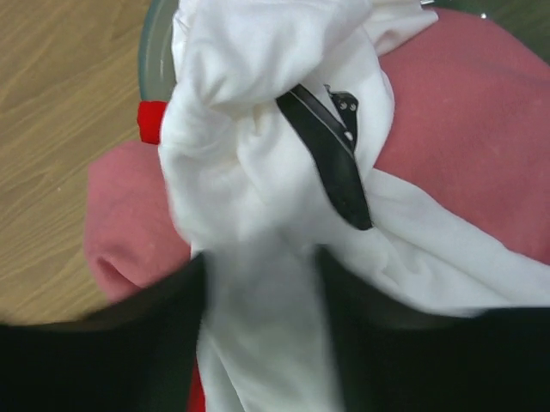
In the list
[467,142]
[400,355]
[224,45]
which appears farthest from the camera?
[467,142]

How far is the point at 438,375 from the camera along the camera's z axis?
4.0 centimetres

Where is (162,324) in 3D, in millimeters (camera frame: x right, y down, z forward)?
(-27, 28, 80)

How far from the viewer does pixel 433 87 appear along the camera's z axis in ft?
0.528

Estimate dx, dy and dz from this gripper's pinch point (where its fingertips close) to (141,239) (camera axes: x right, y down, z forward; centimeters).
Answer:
(-5.7, -0.5, 0.8)

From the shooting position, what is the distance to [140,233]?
157mm

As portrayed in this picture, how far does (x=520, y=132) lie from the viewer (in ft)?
0.497

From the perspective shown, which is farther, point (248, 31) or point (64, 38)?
point (64, 38)

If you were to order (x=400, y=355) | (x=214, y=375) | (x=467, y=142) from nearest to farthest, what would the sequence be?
1. (x=400, y=355)
2. (x=214, y=375)
3. (x=467, y=142)

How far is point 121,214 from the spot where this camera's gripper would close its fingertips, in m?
0.073

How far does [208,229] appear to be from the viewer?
13.1 centimetres

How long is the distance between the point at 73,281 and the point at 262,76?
0.956ft

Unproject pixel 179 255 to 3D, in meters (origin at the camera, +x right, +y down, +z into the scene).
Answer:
(-0.045, 0.022, 0.154)

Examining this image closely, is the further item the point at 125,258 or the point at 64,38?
the point at 64,38

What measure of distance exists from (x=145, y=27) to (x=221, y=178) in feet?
0.375

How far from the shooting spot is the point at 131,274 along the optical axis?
15.6 centimetres

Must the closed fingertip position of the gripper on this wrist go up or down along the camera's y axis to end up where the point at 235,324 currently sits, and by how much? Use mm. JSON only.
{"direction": "down", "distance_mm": 27}

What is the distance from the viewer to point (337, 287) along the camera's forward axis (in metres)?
0.096

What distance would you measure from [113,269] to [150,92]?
0.099 meters

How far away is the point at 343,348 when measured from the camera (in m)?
0.084

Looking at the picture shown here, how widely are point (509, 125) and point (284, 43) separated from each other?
0.112 metres

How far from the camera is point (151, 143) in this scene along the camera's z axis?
0.180m

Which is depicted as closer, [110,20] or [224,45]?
[224,45]

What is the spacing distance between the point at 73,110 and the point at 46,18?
0.080 metres

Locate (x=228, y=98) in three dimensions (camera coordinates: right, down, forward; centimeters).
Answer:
(-1.6, -3.6, 11.0)

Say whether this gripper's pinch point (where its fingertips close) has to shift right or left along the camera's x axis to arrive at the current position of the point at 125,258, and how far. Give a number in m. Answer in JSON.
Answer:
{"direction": "left", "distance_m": 0.065}

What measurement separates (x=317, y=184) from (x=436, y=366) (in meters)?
0.097
